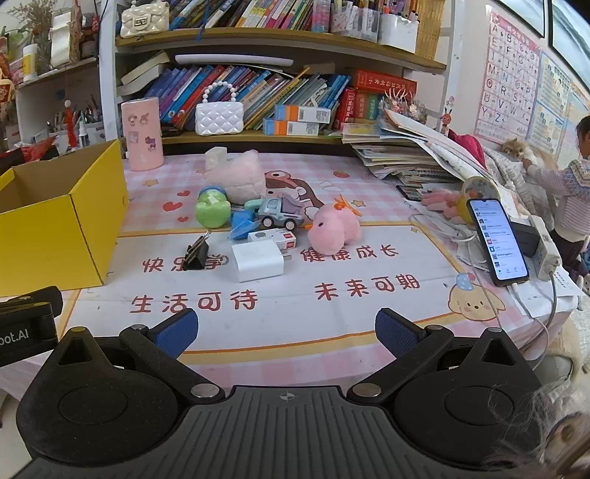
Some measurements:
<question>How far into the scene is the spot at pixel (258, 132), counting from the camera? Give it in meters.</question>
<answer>0.689 m</answer>
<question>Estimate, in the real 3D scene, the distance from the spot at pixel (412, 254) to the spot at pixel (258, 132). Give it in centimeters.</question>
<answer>51.9 cm</answer>
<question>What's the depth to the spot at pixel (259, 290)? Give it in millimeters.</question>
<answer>287 mm</answer>
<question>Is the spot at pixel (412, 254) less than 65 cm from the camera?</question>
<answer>Yes</answer>
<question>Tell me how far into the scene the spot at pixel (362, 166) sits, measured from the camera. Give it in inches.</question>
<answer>25.2 in</answer>
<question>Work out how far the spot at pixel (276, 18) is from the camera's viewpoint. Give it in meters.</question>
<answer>0.534 m</answer>
